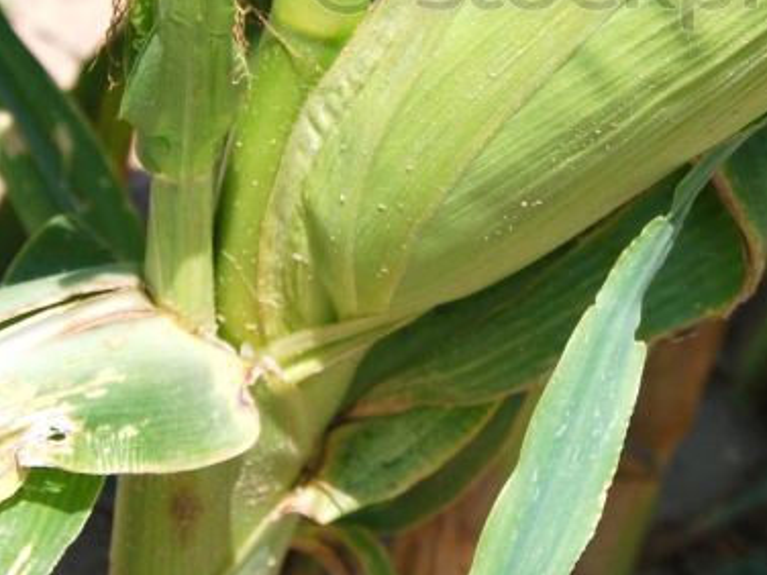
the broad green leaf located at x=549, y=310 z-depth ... 570 millimetres.
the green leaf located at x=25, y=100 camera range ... 640 millimetres.
